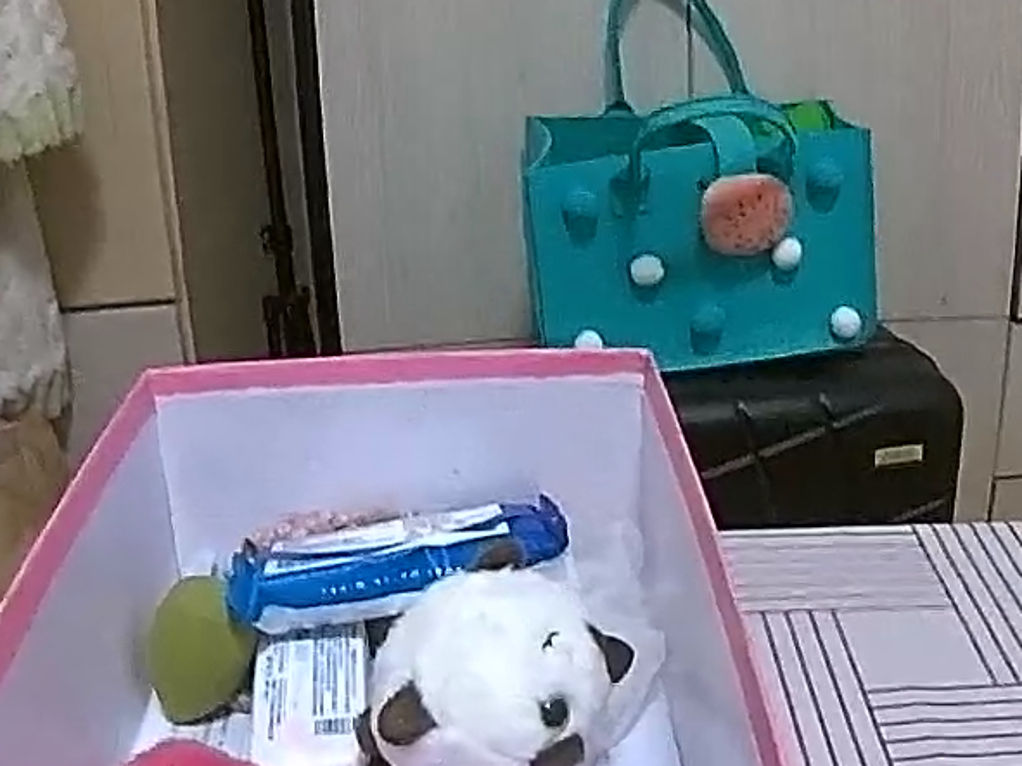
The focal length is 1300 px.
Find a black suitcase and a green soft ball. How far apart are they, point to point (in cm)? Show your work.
Black suitcase: pixel (830, 433), depth ~ 108.9 cm
Green soft ball: pixel (199, 640), depth ~ 45.5 cm
Difference in the image plane ~ 39.1 cm
Depth difference = 108.9 - 45.5 = 63.4 cm
Total distance = sqrt(difference in the image plane**2 + depth difference**2) = sqrt(39.1**2 + 63.4**2) = 74.5 cm
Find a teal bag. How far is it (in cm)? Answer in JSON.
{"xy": [701, 234], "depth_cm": 104.0}
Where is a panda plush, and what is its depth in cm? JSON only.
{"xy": [502, 709], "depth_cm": 36.3}
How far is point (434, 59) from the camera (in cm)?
111.2
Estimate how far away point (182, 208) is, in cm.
128.1
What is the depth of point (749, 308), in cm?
108.1
